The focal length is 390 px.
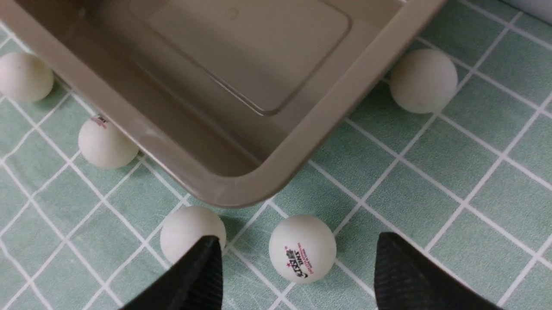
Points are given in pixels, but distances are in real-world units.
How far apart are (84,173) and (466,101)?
0.273 meters

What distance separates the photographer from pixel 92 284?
26.6cm

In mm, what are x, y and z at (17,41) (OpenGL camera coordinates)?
(-233, 106, -342)

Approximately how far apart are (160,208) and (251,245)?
71 mm

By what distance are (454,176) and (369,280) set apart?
0.084 metres

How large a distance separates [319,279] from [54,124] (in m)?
0.236

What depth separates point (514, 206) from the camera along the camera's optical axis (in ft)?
0.766

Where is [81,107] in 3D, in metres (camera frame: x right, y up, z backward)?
(-0.159, 0.043, -0.309)

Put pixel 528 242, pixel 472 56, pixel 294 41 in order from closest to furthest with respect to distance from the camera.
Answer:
pixel 528 242, pixel 472 56, pixel 294 41

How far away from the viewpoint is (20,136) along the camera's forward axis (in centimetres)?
31.1

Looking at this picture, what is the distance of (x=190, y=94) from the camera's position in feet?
0.959

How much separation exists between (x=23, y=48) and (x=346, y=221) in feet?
1.018

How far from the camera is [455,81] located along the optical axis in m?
0.235

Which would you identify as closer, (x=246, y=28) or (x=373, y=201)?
(x=373, y=201)

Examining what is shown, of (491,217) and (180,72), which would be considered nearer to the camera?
(491,217)

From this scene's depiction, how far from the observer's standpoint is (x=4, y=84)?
0.290 m

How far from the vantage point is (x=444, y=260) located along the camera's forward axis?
0.232 metres

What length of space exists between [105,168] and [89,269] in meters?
0.070

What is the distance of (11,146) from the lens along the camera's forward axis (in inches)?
12.20

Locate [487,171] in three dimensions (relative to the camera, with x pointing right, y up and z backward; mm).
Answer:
(125, -6, -242)

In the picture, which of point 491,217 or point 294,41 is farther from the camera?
point 294,41

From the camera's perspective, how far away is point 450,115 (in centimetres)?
25.6

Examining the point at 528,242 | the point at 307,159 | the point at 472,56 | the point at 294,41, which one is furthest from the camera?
the point at 294,41
